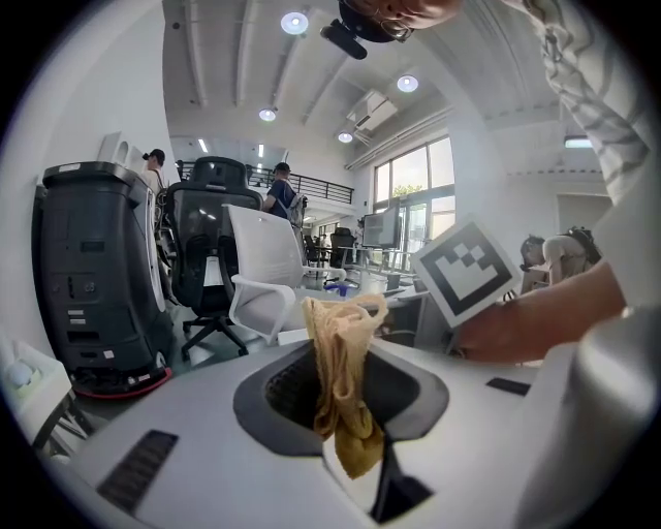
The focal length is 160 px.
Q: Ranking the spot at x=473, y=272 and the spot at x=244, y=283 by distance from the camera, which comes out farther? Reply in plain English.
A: It would be the spot at x=244, y=283.
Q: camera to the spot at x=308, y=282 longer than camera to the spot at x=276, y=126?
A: Nope.
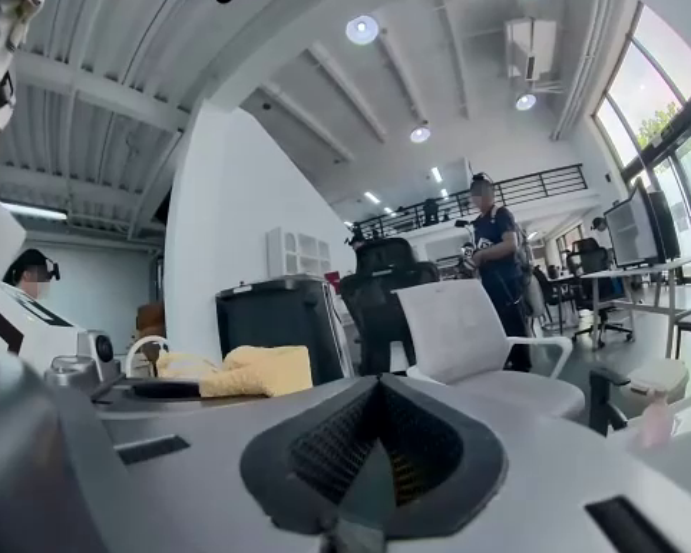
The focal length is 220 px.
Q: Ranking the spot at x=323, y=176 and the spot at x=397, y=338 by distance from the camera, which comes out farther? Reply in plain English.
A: It would be the spot at x=323, y=176.
